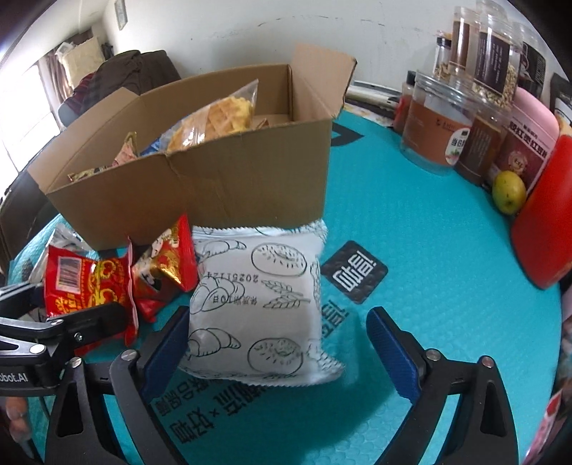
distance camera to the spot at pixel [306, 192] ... 0.14m
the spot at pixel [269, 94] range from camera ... 0.27m
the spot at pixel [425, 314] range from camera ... 0.12m
